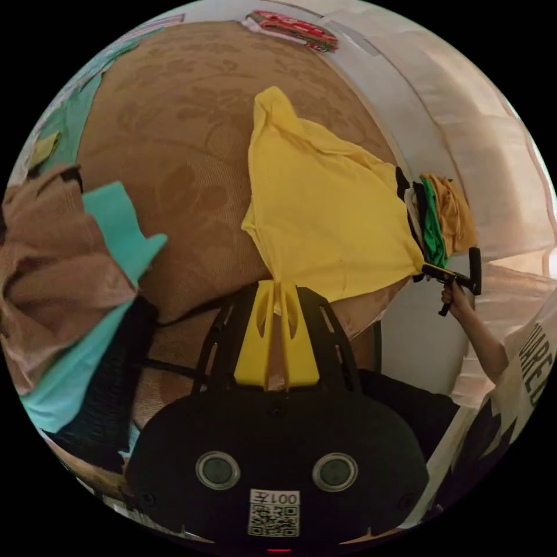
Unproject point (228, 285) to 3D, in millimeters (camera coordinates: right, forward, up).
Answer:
(-60, 184, -2)

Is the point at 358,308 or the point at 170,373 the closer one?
the point at 170,373

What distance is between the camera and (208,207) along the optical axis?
167mm

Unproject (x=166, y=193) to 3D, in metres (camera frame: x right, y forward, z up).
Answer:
(-0.129, 0.141, 0.102)

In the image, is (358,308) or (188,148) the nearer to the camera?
(188,148)

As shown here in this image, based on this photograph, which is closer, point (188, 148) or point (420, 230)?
point (188, 148)

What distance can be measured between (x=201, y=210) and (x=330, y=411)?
0.205 meters

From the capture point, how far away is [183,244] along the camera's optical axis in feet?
0.513

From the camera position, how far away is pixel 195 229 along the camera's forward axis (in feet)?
0.530

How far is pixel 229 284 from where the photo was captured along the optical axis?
0.605ft

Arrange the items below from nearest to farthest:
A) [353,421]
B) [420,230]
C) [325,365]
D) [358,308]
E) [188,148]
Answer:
[353,421] → [325,365] → [188,148] → [358,308] → [420,230]

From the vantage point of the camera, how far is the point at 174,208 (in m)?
0.148

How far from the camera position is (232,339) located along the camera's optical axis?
0.076 metres

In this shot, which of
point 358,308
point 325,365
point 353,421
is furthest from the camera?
point 358,308

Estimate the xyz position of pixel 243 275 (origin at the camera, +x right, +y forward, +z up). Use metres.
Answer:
(-0.044, 0.192, 0.010)

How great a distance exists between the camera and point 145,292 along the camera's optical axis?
138mm

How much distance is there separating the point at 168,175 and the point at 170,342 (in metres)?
0.193

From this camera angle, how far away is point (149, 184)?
129mm

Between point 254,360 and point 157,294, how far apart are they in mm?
144

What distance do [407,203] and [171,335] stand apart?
67.6 centimetres

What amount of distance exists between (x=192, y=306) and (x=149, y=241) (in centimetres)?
8.6

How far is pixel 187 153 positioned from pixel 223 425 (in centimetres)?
25.5

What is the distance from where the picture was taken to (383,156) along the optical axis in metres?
0.362
